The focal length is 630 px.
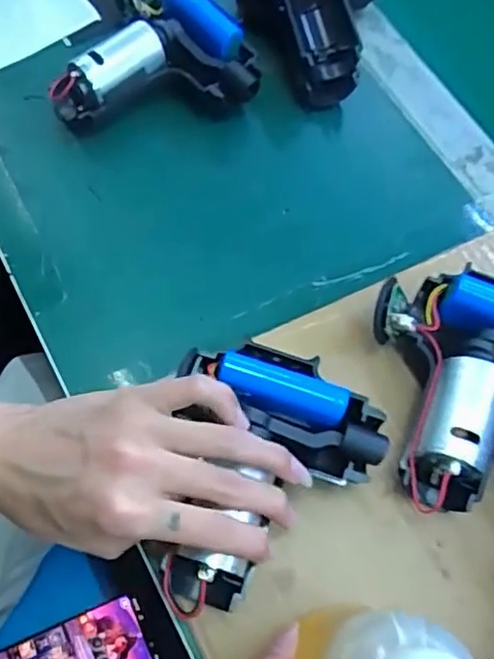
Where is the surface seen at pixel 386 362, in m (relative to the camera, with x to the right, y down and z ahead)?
(0.079, 0.023, 0.383)

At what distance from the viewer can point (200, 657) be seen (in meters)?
0.295

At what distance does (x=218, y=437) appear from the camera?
275mm

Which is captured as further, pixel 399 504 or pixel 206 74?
pixel 206 74

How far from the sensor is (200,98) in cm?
44.8

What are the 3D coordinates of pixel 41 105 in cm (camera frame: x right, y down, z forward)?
(-15.0, -15.7, 45.1)

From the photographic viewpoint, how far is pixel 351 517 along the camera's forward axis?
1.110ft

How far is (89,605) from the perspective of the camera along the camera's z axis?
1.784 feet

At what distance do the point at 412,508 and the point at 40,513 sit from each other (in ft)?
0.650

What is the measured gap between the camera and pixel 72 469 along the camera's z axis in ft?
0.852

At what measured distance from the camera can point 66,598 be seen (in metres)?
0.543

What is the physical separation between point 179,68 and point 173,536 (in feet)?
1.070

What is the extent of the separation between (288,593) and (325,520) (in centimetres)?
4.4

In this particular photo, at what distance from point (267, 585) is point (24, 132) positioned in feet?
1.106

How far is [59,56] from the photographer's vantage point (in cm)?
47.4

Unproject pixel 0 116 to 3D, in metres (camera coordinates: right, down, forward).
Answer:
(-0.176, -0.147, 0.438)

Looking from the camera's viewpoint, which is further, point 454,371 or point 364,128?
point 364,128

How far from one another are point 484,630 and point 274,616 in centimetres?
10.5

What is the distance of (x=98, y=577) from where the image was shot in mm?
551

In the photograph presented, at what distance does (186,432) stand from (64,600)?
0.369 metres
